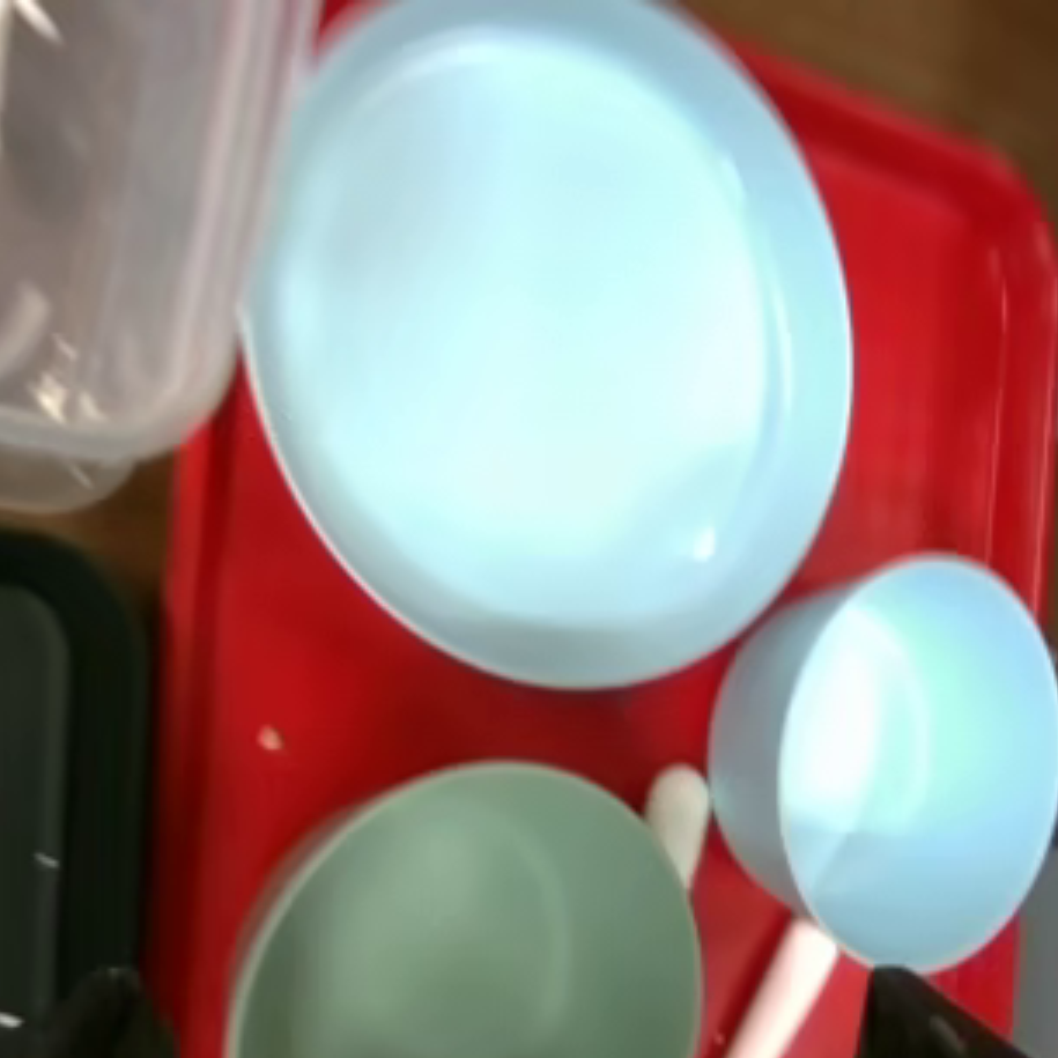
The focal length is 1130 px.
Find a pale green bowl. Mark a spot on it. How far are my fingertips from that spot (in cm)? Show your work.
Where the fingertips would meet: pixel (504, 1026), depth ≈ 9.5 cm
Pale green bowl: pixel (463, 1011), depth ≈ 30.1 cm
Forward = object depth − fingertip depth = 30.1 − 9.5 = 20.6 cm
Right of the fingertips ≈ -1.3 cm
Down from the fingertips ≈ 6.9 cm
Distance = √(forward² + right² + down²) = √(20.6² + (-1.3)² + 6.9²) = 21.8 cm
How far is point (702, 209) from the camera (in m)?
0.329
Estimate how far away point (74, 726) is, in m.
0.254
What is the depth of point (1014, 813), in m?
0.350
